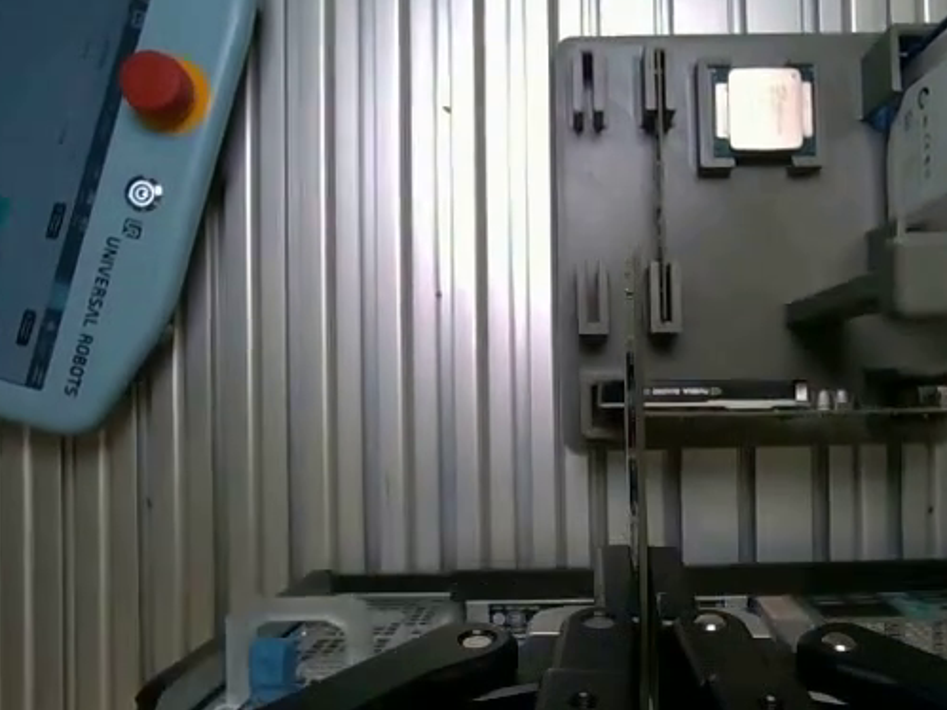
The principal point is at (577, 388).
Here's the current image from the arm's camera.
xyz of the square silver processor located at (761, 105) relative to the camera, in cm, axes x right, y down, z forward.
[9.4, -14.4, 37.8]

